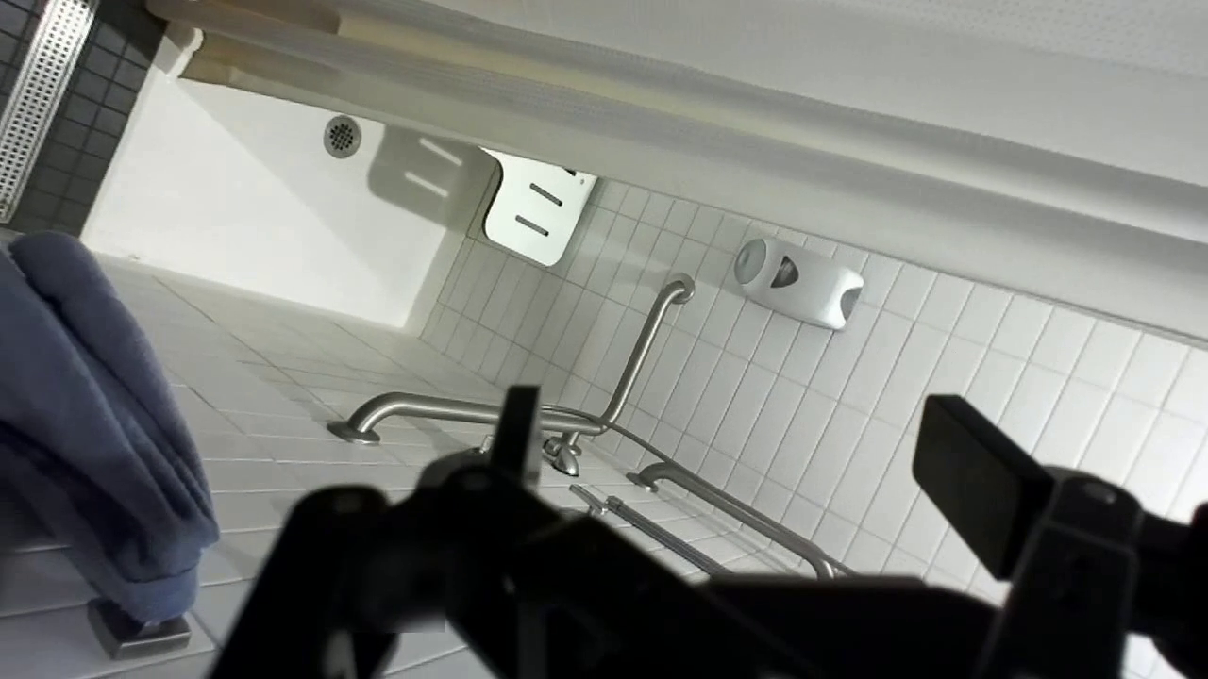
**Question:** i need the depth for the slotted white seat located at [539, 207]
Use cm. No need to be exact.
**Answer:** 171 cm

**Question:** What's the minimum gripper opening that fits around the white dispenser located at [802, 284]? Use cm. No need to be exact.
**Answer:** 14 cm

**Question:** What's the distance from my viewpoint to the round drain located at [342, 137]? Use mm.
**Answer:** 1727 mm

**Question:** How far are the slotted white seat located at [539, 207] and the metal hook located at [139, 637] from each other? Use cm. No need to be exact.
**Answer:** 136 cm

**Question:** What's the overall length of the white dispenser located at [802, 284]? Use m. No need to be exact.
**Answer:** 0.27 m

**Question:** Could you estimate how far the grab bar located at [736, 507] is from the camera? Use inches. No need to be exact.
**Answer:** 54 in

